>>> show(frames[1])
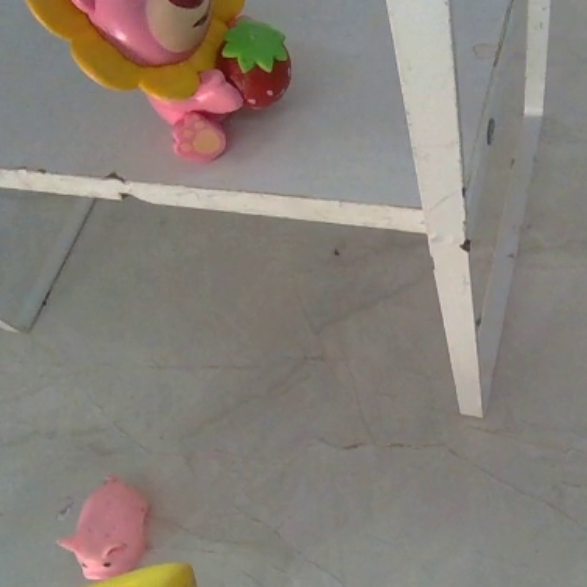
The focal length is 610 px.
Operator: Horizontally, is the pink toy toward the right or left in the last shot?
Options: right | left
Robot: left
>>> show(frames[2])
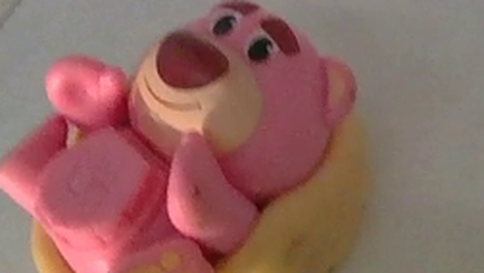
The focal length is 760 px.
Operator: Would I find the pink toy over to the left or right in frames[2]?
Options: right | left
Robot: left
